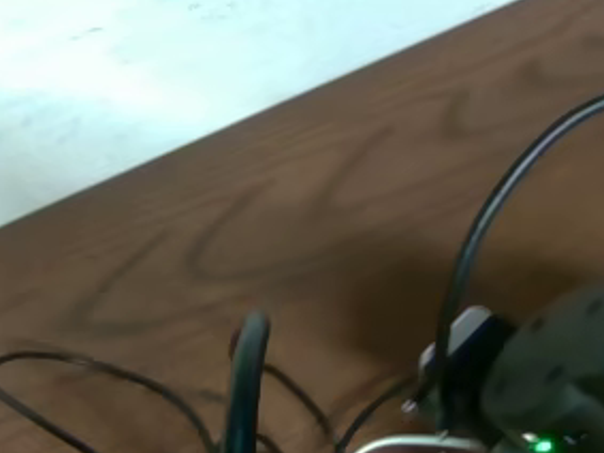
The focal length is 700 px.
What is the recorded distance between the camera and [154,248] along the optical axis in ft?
1.656

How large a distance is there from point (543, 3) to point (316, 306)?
37.7cm

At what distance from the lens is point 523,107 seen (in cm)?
59.5

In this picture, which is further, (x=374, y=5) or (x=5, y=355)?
(x=374, y=5)

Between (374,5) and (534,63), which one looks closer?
(374,5)

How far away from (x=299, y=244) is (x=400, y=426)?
5.84 inches

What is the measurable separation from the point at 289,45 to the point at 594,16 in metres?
0.300

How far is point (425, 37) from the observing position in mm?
631

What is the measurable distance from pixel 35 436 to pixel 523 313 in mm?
339

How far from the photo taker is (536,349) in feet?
0.768

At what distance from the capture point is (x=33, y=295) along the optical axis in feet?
1.570

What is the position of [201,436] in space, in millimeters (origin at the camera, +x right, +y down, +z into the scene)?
(-64, 134, 431)

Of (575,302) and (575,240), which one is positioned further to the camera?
(575,240)

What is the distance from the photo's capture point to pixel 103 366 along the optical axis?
0.453 meters

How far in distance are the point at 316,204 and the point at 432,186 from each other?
9.0 centimetres

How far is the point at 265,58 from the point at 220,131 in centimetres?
7.1

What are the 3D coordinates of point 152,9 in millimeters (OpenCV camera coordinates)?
(-96, -137, 442)

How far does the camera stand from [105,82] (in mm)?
463

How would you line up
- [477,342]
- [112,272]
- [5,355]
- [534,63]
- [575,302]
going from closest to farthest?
[575,302]
[477,342]
[5,355]
[112,272]
[534,63]

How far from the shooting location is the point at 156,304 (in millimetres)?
481

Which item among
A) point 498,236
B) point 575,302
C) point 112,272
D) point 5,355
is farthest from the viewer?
point 498,236

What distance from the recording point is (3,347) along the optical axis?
45.7cm

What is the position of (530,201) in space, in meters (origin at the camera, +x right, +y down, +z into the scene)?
(0.171, -0.018, 0.544)
